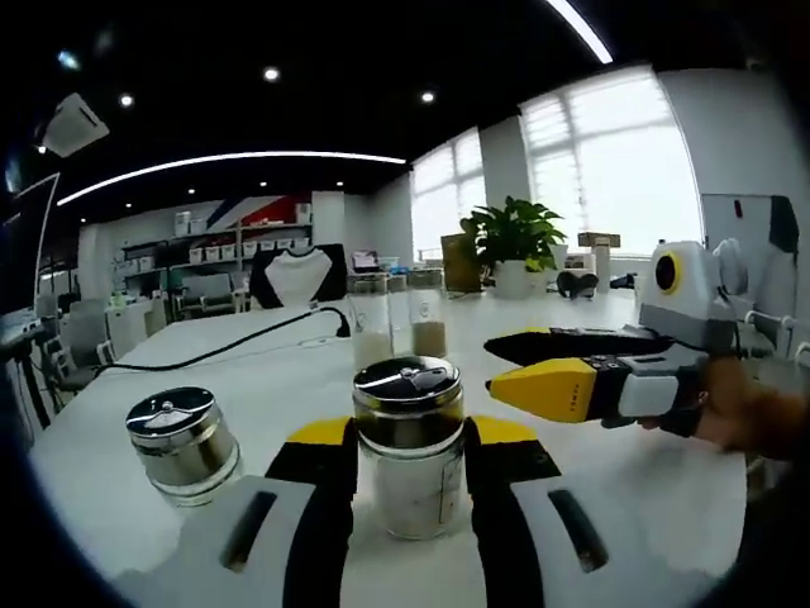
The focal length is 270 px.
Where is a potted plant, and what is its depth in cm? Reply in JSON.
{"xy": [515, 234], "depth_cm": 85.7}
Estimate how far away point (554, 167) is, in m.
2.106
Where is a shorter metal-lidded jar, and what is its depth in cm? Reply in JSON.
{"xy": [409, 398], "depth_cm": 8.7}
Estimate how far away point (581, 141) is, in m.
1.775
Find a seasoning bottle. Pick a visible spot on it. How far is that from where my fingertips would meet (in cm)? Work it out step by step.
Where the fingertips would meet: pixel (408, 403), depth ~ 12.4 cm
Seasoning bottle: pixel (425, 284), depth ~ 34.9 cm
Forward = object depth - fingertip depth = 34.9 - 12.4 = 22.5 cm
Right of the fingertips ~ 1.9 cm
Down from the fingertips ~ -7.2 cm
Total distance = sqrt(forward**2 + right**2 + down**2) = sqrt(22.5**2 + 1.9**2 + (-7.2)**2) = 23.7 cm
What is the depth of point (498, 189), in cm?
272.6
